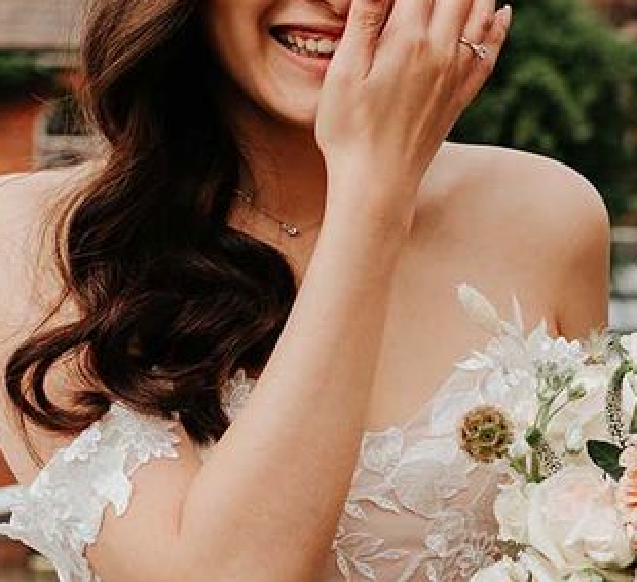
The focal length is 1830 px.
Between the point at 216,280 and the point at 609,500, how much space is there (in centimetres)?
41

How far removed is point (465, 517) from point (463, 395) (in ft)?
0.33

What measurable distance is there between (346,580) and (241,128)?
44cm

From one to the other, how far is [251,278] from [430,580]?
0.30m

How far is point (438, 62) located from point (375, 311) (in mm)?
195

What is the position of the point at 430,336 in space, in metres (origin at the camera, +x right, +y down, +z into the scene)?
(0.10, 0.04, 1.61)

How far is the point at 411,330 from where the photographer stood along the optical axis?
161 centimetres

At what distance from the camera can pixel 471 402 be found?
1.54 m

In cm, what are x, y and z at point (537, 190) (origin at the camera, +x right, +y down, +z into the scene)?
(20, -9, 171)

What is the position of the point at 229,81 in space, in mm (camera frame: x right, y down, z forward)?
(-83, -194, 1691)

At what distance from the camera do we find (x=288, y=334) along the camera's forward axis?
137 cm

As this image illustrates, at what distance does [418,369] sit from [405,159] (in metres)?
0.26

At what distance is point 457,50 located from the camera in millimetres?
1397

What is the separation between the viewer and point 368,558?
4.98ft

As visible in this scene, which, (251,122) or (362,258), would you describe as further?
(251,122)

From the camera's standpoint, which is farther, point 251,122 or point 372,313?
point 251,122

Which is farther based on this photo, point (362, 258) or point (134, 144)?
point (134, 144)

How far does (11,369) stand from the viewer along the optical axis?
1.49 m

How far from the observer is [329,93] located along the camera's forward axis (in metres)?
1.39

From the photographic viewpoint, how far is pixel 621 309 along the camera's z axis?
7844mm

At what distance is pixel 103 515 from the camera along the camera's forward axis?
4.67 feet
